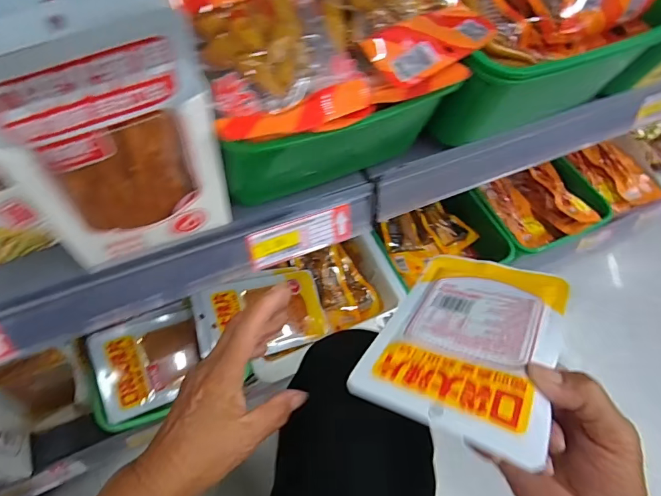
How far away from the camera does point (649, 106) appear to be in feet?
1.62

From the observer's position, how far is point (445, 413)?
0.798ft

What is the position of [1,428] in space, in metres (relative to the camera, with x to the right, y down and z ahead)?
(-0.416, 0.227, 0.491)

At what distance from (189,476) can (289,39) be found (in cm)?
29.4

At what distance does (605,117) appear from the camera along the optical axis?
18.25 inches

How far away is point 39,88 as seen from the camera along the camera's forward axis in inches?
7.00

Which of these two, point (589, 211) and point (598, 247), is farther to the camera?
point (598, 247)

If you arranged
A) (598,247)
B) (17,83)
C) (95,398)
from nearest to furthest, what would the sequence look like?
1. (17,83)
2. (95,398)
3. (598,247)

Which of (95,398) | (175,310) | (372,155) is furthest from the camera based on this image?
(175,310)

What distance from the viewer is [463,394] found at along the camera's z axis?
0.827 feet

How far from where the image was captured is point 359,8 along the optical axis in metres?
0.30

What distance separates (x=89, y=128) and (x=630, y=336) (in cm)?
109.1

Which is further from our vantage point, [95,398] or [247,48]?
[95,398]

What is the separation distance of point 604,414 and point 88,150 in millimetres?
317

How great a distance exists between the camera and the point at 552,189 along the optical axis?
0.74 metres

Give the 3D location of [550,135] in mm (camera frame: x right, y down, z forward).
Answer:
(220, -115, 444)

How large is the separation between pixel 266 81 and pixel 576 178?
713 mm

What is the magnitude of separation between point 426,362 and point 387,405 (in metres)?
0.04

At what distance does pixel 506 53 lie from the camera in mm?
362

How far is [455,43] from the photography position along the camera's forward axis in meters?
0.30

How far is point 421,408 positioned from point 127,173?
0.22 meters

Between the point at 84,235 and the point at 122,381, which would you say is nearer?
the point at 84,235

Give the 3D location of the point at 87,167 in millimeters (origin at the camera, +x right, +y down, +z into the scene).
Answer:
(-136, -45, 218)
